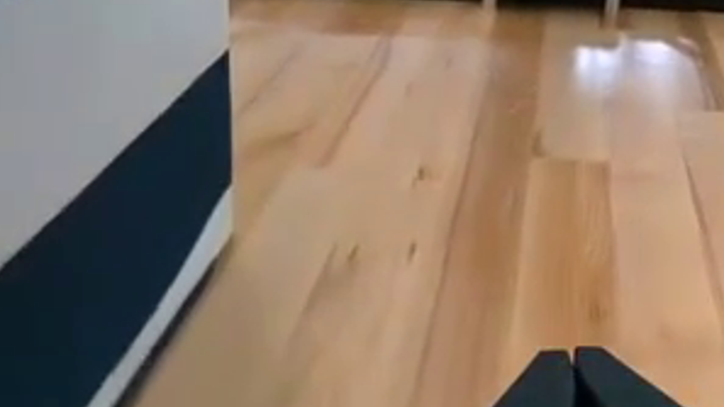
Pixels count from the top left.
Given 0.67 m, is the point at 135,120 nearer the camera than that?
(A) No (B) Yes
(B)

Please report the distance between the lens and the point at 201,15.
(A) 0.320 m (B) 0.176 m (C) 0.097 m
(A)

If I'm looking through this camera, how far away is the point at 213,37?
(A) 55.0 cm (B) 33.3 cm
(B)

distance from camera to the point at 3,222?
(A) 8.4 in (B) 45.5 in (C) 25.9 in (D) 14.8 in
(A)

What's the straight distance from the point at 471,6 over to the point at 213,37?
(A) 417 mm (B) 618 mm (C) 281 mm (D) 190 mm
(A)

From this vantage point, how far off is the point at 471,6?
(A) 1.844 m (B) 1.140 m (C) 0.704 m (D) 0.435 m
(C)

